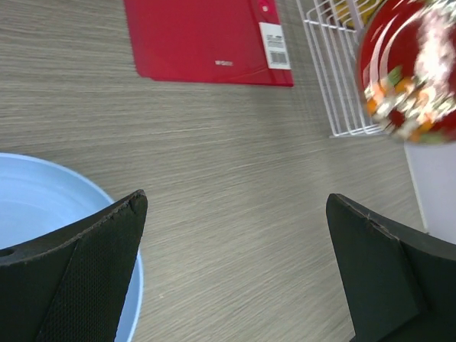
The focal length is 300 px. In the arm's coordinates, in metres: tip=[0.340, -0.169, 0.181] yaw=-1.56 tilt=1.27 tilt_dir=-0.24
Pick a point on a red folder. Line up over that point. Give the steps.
Red folder: pixel (210, 28)
Where the gripper would land: (127, 222)
Gap right in the image ≈ 0.069 m
Gap up in the image ≈ 0.241 m
Image right, in the arm's axes = (cos(yaw), sin(yaw)) = (cos(-1.56), sin(-1.56)) = (0.011, -1.000)
Image up, in the arm's axes = (-sin(yaw), cos(yaw)) = (1.000, 0.011)
Move = gap right × image right + gap up × image up = 0.069 × (0.011, -1.000) + 0.241 × (1.000, 0.011) = (0.242, -0.066) m
New position = tip + move = (0.340, -0.169) + (0.242, -0.066) = (0.582, -0.235) m
Distance to move = √(0.242² + (-0.066)²) = 0.251 m
Already lined up (within 0.02 m)? 0.251 ≥ 0.02, so no
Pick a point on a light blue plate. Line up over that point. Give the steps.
Light blue plate: pixel (44, 197)
Where the gripper would land: (127, 222)
Gap right in the image ≈ -0.069 m
Gap up in the image ≈ 0.014 m
Image right, in the arm's axes = (cos(yaw), sin(yaw)) = (cos(-1.56), sin(-1.56)) = (0.011, -1.000)
Image up, in the arm's axes = (-sin(yaw), cos(yaw)) = (1.000, 0.011)
Move = gap right × image right + gap up × image up = -0.069 × (0.011, -1.000) + 0.014 × (1.000, 0.011) = (0.013, 0.069) m
New position = tip + move = (0.340, -0.169) + (0.013, 0.069) = (0.353, -0.100) m
Distance to move = √(0.013² + 0.069²) = 0.070 m
Already lined up (within 0.02 m)? 0.070 ≥ 0.02, so no
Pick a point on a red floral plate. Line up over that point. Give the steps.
Red floral plate: pixel (424, 89)
Where the gripper would land: (127, 222)
Gap right in the image ≈ 0.205 m
Gap up in the image ≈ 0.125 m
Image right, in the arm's axes = (cos(yaw), sin(yaw)) = (cos(-1.56), sin(-1.56)) = (0.011, -1.000)
Image up, in the arm's axes = (-sin(yaw), cos(yaw)) = (1.000, 0.011)
Move = gap right × image right + gap up × image up = 0.205 × (0.011, -1.000) + 0.125 × (1.000, 0.011) = (0.127, -0.204) m
New position = tip + move = (0.340, -0.169) + (0.127, -0.204) = (0.467, -0.373) m
Distance to move = √(0.127² + (-0.204)²) = 0.240 m
Already lined up (within 0.02 m)? 0.240 ≥ 0.02, so no
